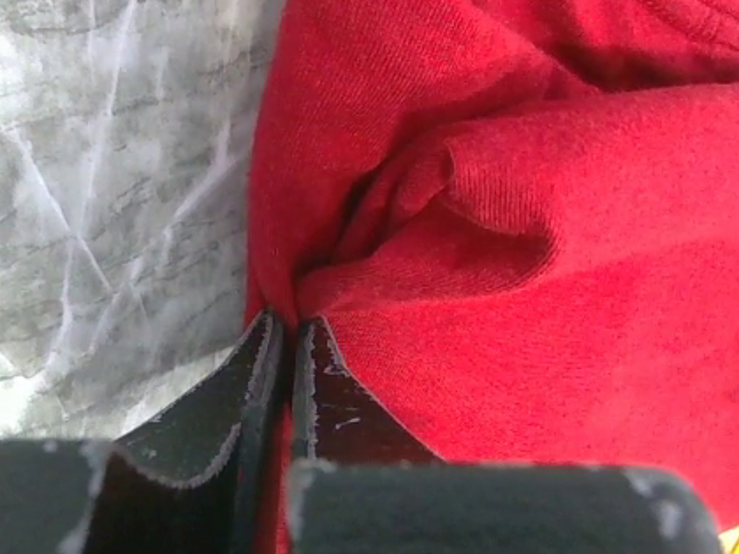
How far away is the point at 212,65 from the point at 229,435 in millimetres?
66

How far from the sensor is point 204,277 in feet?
0.452

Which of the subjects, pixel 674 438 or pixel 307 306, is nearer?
pixel 307 306

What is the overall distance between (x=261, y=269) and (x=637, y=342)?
12.7 cm

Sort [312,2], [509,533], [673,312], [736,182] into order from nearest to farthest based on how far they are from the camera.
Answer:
[509,533], [312,2], [736,182], [673,312]

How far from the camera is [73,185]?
4.45 inches

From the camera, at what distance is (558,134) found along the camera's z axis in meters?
0.137

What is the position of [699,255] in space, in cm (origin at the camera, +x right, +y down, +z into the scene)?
(9.5, -0.6, 20.5)

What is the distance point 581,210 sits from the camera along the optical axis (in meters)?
0.137

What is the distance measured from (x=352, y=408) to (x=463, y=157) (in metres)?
0.058

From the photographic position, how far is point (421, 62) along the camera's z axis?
0.411 feet

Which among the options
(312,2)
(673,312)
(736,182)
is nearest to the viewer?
(312,2)

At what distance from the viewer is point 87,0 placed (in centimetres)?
10.0

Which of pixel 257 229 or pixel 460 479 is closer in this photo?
pixel 460 479

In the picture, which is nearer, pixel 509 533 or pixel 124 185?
pixel 509 533

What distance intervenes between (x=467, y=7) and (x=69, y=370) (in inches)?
4.01

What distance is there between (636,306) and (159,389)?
0.435 feet

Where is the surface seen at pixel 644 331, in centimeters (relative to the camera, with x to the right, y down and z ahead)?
(8.1, 1.6, 20.9)

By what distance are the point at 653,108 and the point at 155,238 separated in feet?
0.355

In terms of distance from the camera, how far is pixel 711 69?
7.56 inches

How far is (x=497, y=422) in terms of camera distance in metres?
0.189

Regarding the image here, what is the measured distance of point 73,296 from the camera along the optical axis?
0.124m

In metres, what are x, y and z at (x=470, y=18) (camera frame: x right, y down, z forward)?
(0.019, -0.048, 0.126)
